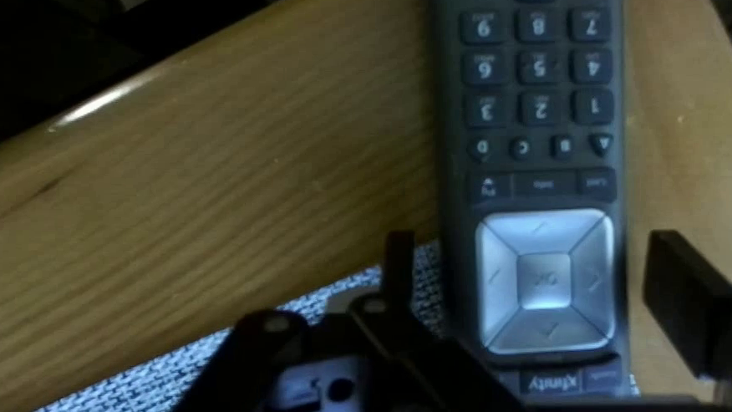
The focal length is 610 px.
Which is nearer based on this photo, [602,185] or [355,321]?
[355,321]

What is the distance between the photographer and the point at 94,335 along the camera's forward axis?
0.17 m

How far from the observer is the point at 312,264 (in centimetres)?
17.1

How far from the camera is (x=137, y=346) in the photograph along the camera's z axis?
0.561 ft

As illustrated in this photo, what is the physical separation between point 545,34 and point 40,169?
133mm

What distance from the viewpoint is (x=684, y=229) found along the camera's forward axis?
0.17m

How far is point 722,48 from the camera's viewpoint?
0.17m

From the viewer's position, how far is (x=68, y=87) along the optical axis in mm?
600

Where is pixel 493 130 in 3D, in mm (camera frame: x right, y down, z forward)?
(30, -18, 144)

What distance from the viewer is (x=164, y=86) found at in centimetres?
16.8

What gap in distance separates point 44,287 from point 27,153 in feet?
0.12

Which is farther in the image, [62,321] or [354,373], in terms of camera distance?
[62,321]

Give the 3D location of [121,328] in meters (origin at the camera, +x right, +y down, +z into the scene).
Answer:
(-0.064, 0.032, 0.171)

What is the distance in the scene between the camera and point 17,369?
17.1 cm

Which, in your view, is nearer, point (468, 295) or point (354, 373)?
point (354, 373)

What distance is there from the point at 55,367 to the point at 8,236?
0.04 meters

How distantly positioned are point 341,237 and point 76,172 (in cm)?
7.1

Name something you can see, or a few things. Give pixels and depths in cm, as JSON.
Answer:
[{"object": "wooden table", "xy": [218, 190], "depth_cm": 16.9}, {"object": "remote control", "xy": [540, 160], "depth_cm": 14.4}]
